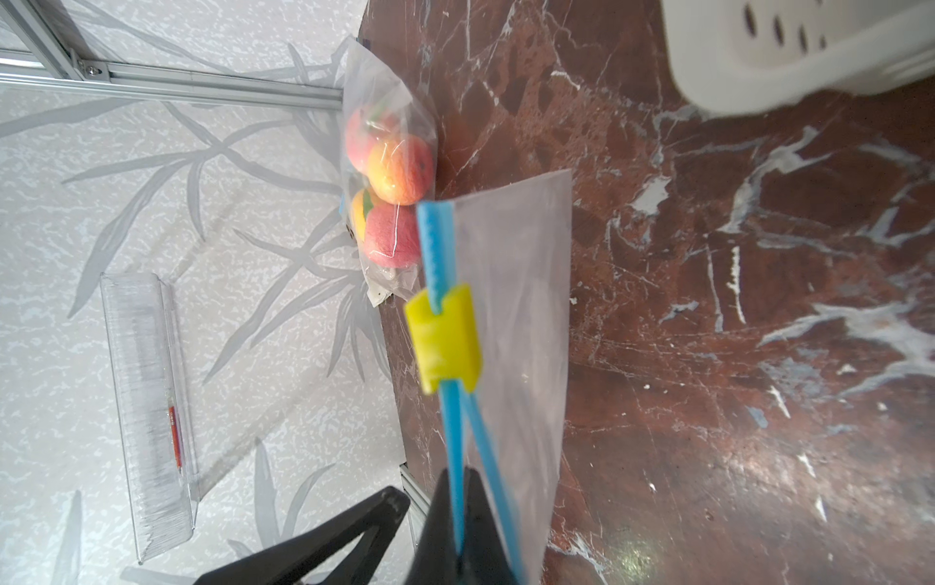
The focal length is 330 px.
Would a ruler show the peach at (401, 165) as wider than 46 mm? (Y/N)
Y
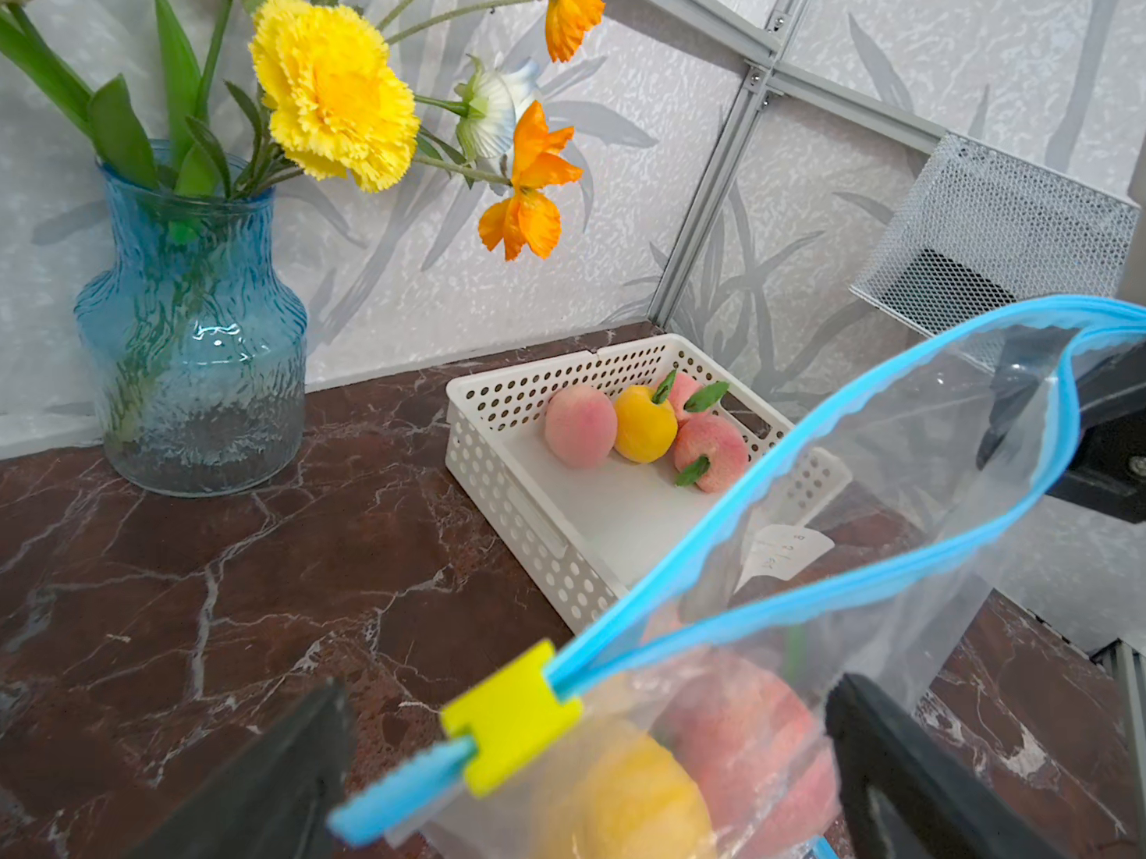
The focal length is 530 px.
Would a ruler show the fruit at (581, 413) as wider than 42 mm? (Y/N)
Y
